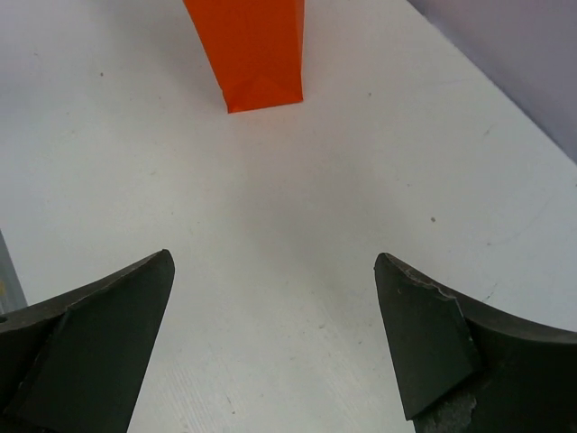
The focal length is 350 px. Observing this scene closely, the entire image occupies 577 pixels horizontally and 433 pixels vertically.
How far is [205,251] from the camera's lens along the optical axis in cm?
44.2

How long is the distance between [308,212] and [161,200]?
0.195 meters

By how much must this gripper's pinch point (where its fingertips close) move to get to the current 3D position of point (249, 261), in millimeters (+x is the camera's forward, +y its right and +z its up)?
(288, -43, -32)

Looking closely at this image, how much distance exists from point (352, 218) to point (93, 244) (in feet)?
1.095

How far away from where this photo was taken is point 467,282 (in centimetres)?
42.6

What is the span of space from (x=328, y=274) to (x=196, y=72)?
36.7 cm

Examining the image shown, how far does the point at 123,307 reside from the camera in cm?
10.6

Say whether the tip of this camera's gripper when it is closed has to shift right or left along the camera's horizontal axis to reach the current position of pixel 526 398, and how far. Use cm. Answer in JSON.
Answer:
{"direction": "right", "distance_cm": 4.7}

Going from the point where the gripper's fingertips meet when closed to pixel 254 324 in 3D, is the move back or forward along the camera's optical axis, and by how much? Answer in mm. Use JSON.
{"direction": "forward", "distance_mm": 262}

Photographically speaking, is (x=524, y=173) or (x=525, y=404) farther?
(x=524, y=173)

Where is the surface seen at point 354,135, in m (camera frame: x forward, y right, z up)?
(0.498, 0.093, 0.121)

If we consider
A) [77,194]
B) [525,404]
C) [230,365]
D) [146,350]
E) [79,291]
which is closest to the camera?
[525,404]

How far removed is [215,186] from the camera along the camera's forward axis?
47.4cm

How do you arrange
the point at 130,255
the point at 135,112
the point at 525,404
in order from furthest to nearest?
the point at 135,112 > the point at 130,255 > the point at 525,404

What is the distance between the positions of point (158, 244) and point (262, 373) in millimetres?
203

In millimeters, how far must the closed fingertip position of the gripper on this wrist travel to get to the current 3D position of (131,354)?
63

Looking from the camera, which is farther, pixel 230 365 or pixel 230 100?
pixel 230 100

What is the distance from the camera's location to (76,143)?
49.9 centimetres

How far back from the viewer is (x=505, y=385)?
0.063 m

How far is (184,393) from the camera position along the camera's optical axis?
1.267ft

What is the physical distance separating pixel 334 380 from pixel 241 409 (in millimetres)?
107

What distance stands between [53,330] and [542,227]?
0.530m

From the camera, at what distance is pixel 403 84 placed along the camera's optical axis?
0.528m

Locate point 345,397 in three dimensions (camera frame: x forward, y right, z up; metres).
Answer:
(0.384, 0.062, -0.192)

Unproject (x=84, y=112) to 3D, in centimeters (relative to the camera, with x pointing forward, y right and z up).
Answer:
(51.8, -30.3, 16.2)

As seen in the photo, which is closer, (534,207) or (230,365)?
(230,365)

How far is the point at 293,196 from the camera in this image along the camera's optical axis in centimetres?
46.7
